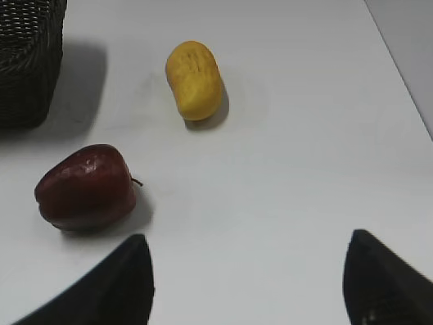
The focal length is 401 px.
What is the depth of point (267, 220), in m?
0.402
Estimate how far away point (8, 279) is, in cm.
36.2
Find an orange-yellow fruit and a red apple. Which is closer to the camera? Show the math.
Orange-yellow fruit: pixel (194, 79), depth ≈ 46.3 cm
Red apple: pixel (86, 187), depth ≈ 34.9 cm
Compare the depths: 34.9 < 46.3
Closer to the camera: red apple
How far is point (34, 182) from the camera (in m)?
0.428
